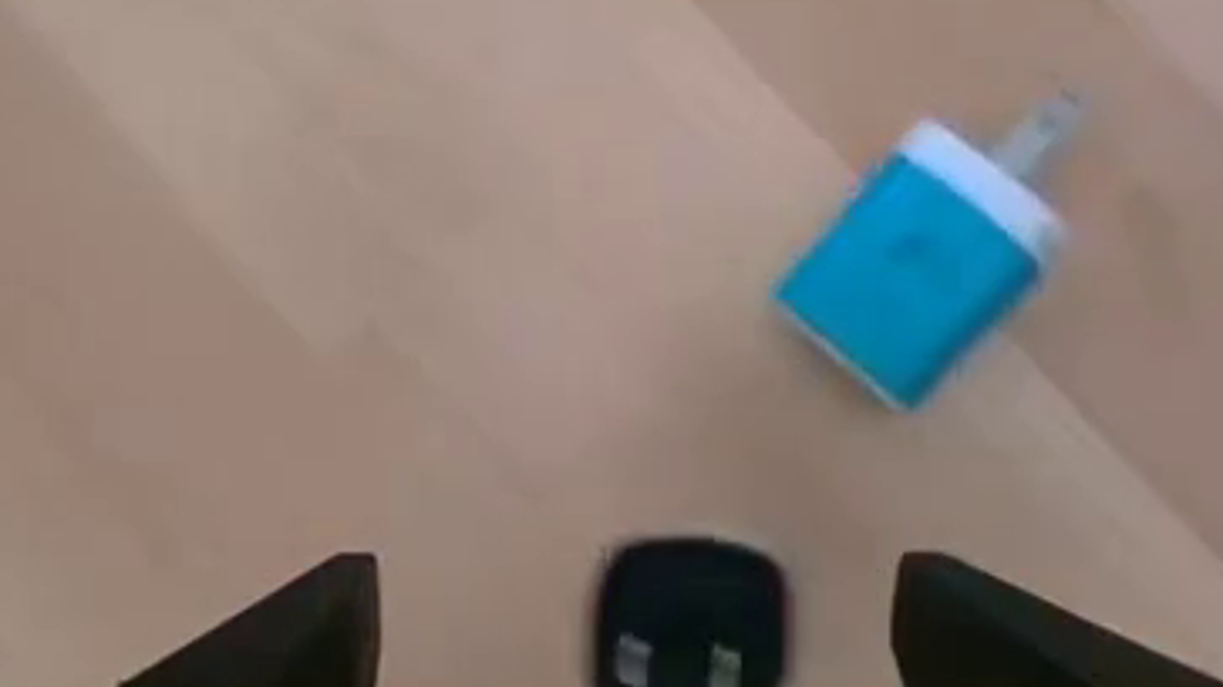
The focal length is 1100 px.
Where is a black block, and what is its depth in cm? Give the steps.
Location: (688, 638)
Opposite edges: (594, 639), (790, 639)
Span in pixels = 790 − 594 = 196 px
Actual span ≈ 2.8 cm
Depth = focal length × actual span ÷ span in pixels = 1100 × 2.8 ÷ 196 = 15.7 cm
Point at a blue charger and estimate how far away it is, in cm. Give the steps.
Location: (914, 264)
Opposite edges: (883, 162), (1019, 298)
Span in pixels = √((1019 − 883)² + (298 − 162)²) = 192 px
Actual span ≈ 2.8 cm
Depth = focal length × actual span ÷ span in pixels = 1100 × 2.8 ÷ 192 = 16.0 cm
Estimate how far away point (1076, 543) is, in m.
0.179
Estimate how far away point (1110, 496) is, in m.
0.179
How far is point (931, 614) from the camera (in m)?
0.098
